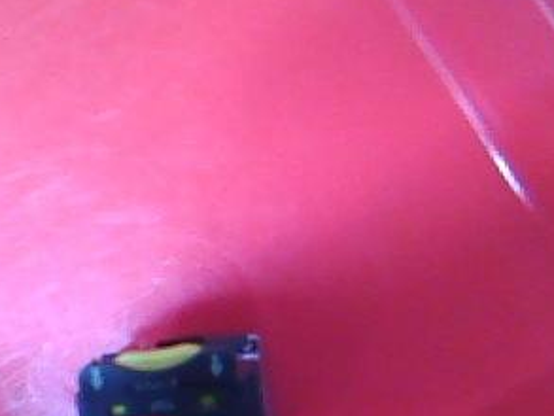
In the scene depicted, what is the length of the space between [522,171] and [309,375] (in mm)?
54

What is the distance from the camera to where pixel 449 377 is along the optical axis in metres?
0.18

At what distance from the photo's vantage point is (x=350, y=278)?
0.597 feet

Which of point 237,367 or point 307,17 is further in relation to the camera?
point 307,17

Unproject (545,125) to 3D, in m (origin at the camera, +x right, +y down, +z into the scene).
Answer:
(0.048, -0.015, 0.180)

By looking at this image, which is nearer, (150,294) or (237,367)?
(237,367)

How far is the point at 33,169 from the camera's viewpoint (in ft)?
0.61

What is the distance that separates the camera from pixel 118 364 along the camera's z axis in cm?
12.6

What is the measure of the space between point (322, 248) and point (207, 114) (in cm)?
3.5

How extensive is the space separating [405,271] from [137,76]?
0.213 ft

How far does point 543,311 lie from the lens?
0.18 m

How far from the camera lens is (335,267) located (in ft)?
0.60

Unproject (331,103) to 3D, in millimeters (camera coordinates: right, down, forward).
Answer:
(10, -20, 184)

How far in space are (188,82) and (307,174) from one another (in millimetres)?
30

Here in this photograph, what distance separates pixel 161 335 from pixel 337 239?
0.04 metres

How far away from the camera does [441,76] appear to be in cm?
18.3

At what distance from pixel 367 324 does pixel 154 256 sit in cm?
4.3

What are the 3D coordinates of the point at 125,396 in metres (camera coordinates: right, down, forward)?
(-0.019, 0.024, 0.118)

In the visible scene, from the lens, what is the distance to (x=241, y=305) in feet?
0.60

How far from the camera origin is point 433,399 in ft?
0.59

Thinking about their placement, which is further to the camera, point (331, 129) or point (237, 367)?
point (331, 129)
